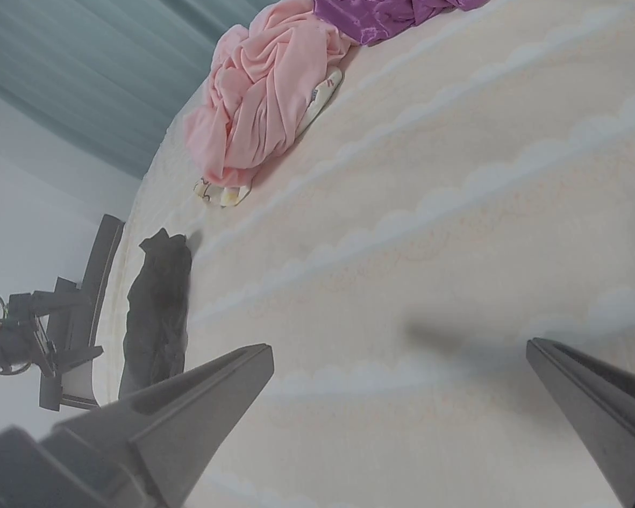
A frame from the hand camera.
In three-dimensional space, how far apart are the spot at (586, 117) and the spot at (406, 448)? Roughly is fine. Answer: Approximately 0.18m.
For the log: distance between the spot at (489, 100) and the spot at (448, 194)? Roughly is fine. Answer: Approximately 0.06m.
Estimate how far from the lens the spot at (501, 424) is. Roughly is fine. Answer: Approximately 0.09m.
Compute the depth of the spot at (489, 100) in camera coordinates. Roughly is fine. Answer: Approximately 0.12m.
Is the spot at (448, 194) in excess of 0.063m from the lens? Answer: Yes.
